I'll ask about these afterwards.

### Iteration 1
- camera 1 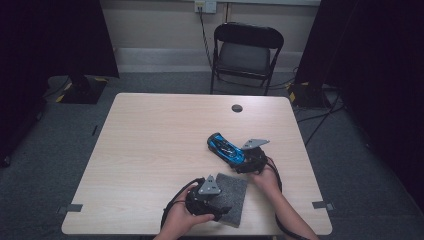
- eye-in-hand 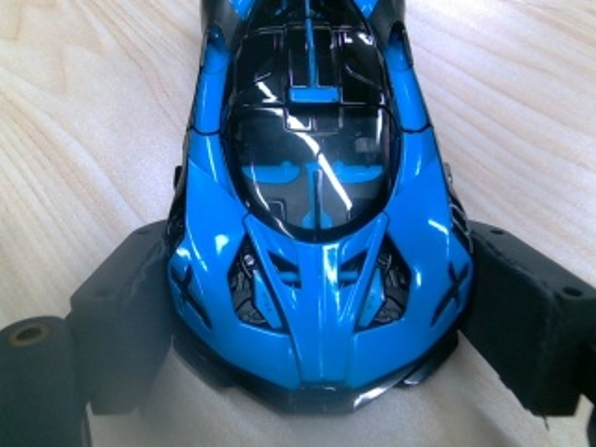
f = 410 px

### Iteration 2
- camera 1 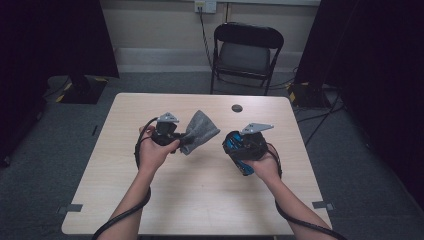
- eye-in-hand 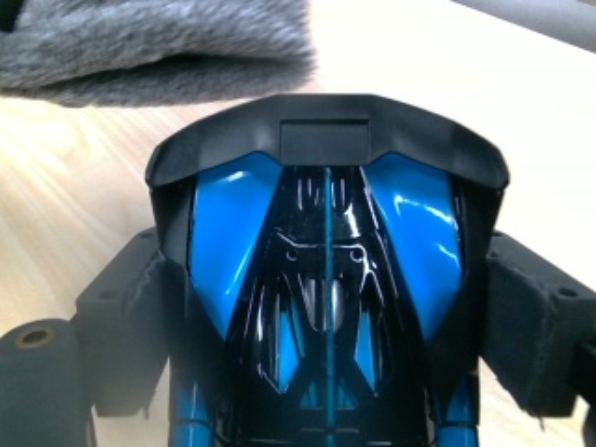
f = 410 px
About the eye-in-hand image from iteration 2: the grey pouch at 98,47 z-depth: 12.5 centimetres.
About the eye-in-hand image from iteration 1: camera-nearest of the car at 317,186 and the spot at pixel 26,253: The car at 317,186.
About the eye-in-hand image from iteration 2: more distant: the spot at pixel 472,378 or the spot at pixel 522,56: The spot at pixel 522,56.
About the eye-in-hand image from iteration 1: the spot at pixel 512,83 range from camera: 15.0 centimetres.
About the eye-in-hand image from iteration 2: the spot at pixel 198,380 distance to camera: 6.9 centimetres.
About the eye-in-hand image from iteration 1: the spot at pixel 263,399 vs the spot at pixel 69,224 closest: The spot at pixel 263,399.
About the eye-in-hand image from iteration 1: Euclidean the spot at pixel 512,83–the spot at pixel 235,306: 13.5 centimetres.
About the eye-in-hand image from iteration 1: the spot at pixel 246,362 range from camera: 7.2 centimetres.
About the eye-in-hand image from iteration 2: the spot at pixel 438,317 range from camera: 7.1 centimetres.
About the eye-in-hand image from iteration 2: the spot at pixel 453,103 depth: 29.6 centimetres.
